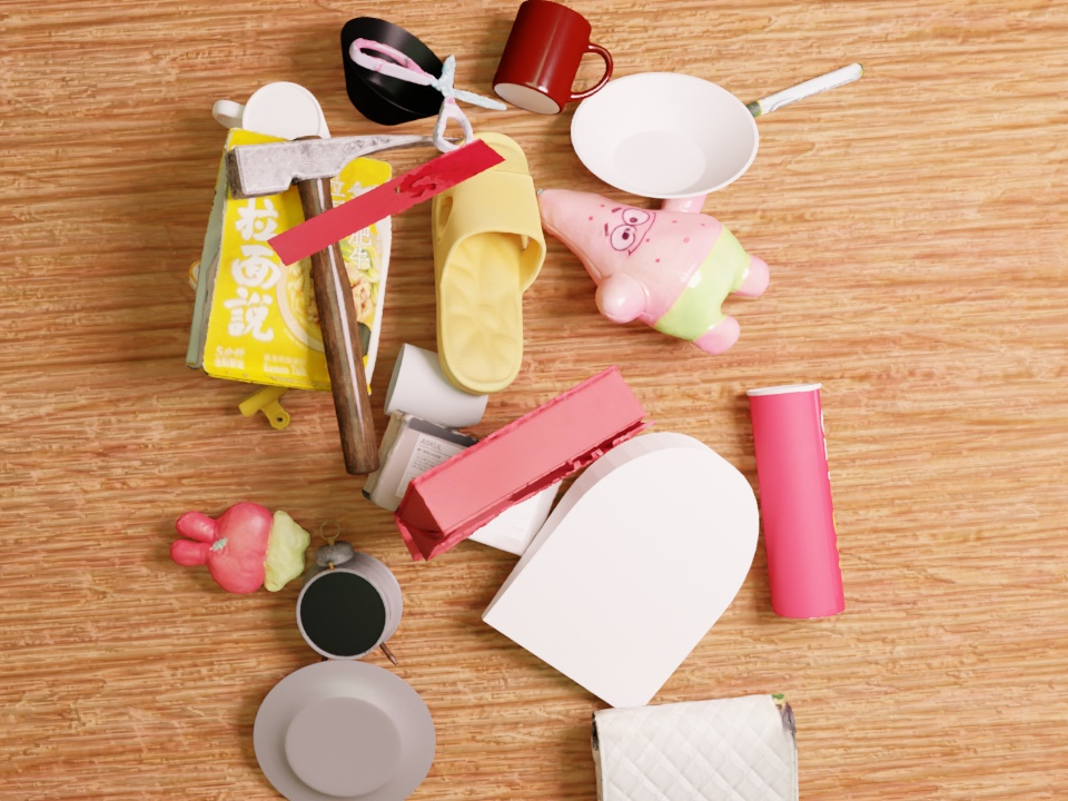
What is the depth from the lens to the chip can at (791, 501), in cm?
99.4
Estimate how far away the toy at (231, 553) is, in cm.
99.9
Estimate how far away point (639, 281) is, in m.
0.929
